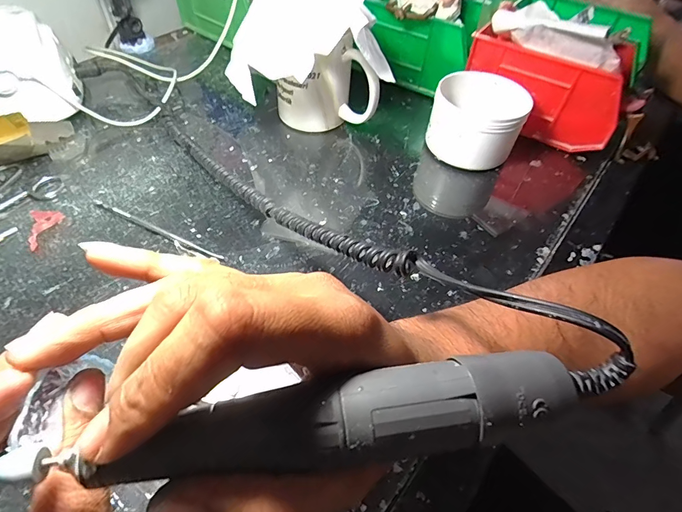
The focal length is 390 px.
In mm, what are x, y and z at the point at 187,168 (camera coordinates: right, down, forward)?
(-153, -87, 389)

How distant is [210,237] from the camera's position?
0.333 metres

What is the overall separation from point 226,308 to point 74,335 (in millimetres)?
67

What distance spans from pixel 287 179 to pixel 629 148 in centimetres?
36.7

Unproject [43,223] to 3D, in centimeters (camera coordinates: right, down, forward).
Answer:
(-24.3, -2.7, 31.8)

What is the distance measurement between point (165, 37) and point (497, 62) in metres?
0.460

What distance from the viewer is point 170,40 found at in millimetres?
567

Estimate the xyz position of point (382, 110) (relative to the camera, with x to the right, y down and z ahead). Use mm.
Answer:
(50, -175, 474)

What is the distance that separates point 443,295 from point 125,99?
0.423 metres

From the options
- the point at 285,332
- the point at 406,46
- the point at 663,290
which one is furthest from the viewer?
the point at 406,46

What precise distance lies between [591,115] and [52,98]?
55.1 centimetres

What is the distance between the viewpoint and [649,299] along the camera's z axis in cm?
24.0

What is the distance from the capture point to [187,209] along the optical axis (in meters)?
0.354

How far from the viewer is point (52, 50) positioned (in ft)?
1.339

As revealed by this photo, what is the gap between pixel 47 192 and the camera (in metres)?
0.354

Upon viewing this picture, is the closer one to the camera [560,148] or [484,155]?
[484,155]

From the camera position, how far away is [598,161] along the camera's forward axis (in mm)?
426

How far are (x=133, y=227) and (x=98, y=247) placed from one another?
199mm

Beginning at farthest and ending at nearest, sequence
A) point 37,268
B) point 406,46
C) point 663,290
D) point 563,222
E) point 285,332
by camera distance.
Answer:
point 406,46
point 563,222
point 37,268
point 663,290
point 285,332

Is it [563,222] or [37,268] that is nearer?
[37,268]

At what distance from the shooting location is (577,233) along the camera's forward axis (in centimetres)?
36.0

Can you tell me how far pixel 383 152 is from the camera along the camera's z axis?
1.387ft

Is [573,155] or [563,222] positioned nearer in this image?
[563,222]
